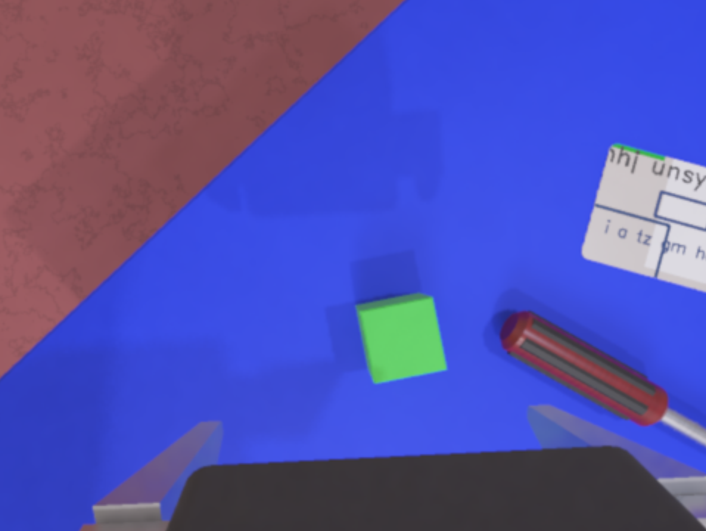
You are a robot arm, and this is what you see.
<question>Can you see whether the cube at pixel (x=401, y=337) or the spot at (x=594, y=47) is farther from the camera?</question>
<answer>spot at (x=594, y=47)</answer>
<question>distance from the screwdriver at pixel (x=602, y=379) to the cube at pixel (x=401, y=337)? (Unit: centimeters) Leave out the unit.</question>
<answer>8.7</answer>
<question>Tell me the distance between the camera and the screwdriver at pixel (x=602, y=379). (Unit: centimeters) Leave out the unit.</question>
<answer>21.3</answer>
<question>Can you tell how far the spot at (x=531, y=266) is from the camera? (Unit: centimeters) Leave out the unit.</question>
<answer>23.2</answer>
